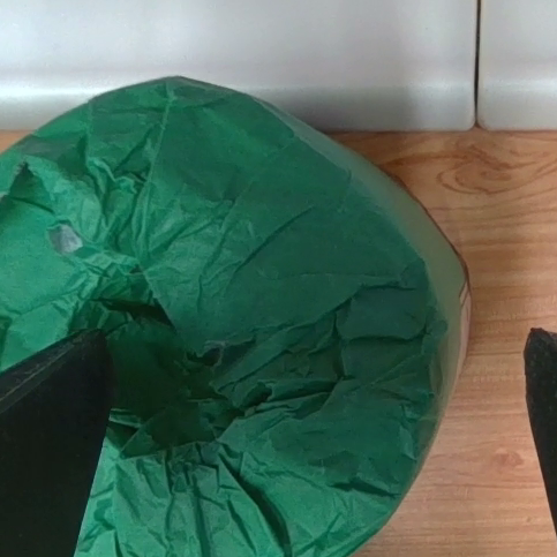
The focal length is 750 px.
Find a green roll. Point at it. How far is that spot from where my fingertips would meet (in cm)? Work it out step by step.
Where the fingertips would meet: pixel (315, 351), depth ≈ 14.9 cm
Green roll: pixel (196, 231), depth ≈ 14.1 cm
Forward = object depth − fingertip depth = 14.1 − 14.9 = -0.8 cm
Right of the fingertips ≈ -2.2 cm
Down from the fingertips ≈ -2.4 cm
Total distance = √(forward² + right² + down²) = √((-0.8)² + (-2.2)² + (-2.4)²) = 3.4 cm
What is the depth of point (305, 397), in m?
0.137
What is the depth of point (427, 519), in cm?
25.7
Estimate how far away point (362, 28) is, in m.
0.234
